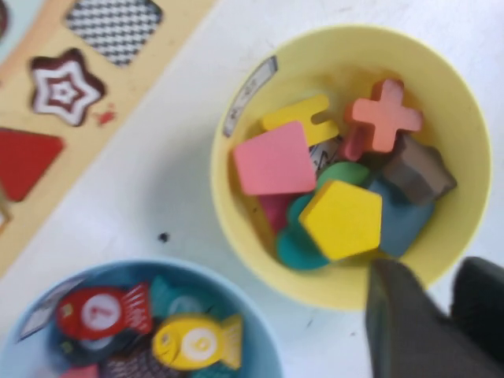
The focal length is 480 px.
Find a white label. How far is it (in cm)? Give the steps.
Pixel: (248, 94)
Opposite edges: (222, 132), (275, 56)
Size in the image = √((275 - 222)² + (132 - 56)²) = 93 px
Actual size ≈ 3.8 cm
Distance = focal length · actual size / size in the image = 480 · 3.8 / 93 = 19.6 cm
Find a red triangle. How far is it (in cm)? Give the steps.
Pixel: (23, 157)
Opposite edges: (21, 200), (32, 133)
Size in the image = √((32 - 21)² + (200 - 133)²) = 68 px
Actual size ≈ 3.1 cm
Distance = focal length · actual size / size in the image = 480 · 3.1 / 68 = 21.9 cm
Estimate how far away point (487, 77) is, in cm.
25.5
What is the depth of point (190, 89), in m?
0.241
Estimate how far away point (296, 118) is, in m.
0.225
